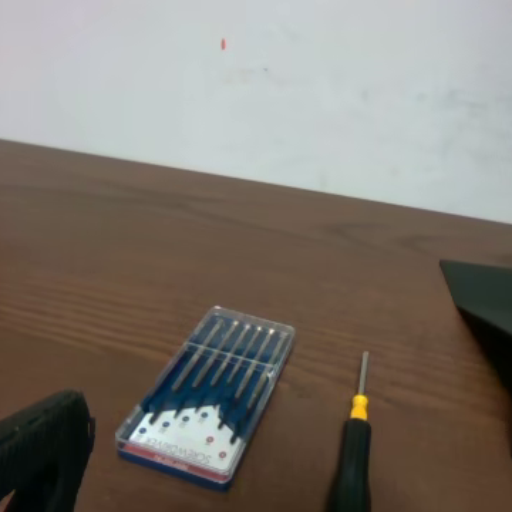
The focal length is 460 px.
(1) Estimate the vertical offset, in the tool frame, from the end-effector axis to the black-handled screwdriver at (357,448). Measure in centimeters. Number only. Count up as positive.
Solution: -15.0
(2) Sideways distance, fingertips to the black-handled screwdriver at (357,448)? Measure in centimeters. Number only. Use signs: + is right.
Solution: +2.4
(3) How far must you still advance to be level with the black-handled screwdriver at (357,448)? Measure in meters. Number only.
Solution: 0.124
